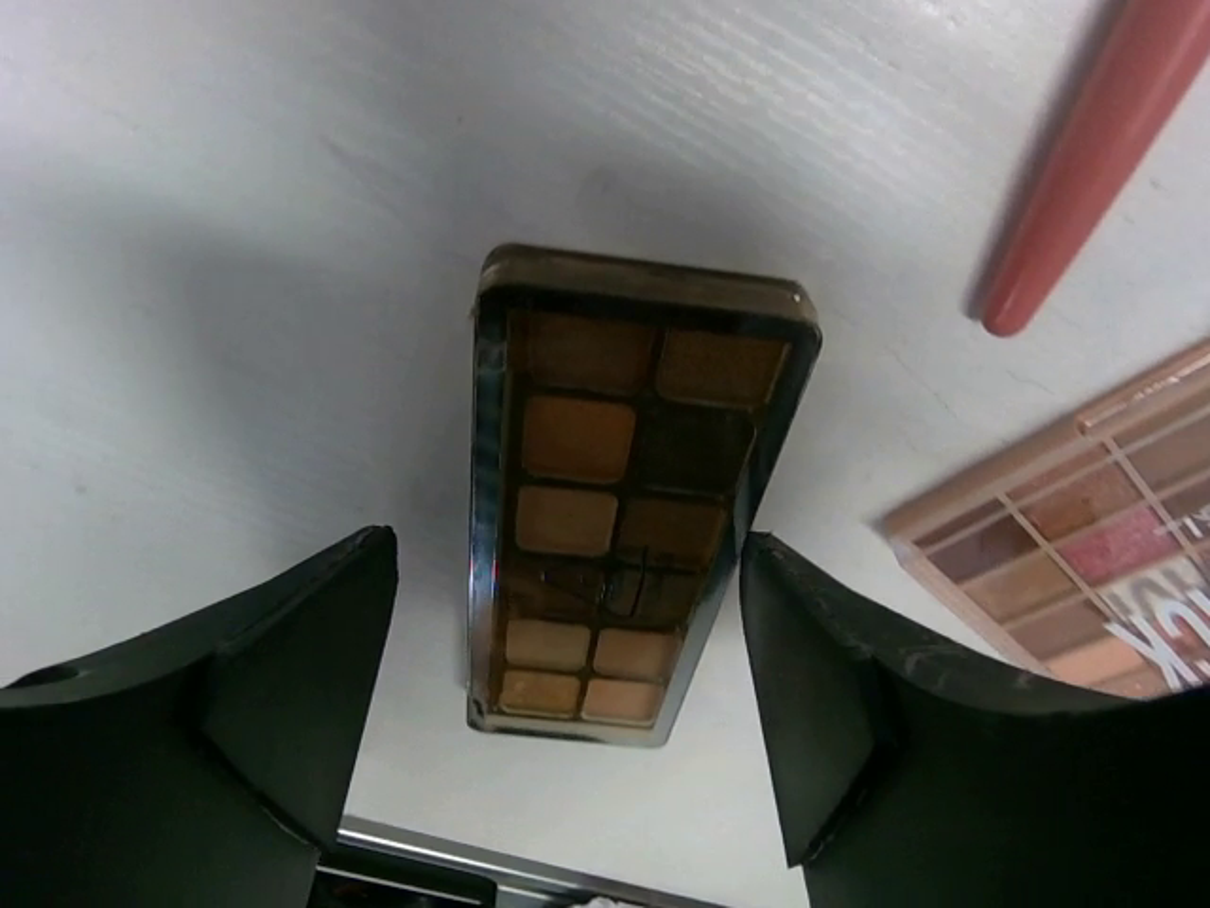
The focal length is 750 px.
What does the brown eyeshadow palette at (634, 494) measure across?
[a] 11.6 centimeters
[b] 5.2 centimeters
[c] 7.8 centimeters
b
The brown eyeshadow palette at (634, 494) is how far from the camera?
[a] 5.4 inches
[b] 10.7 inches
a
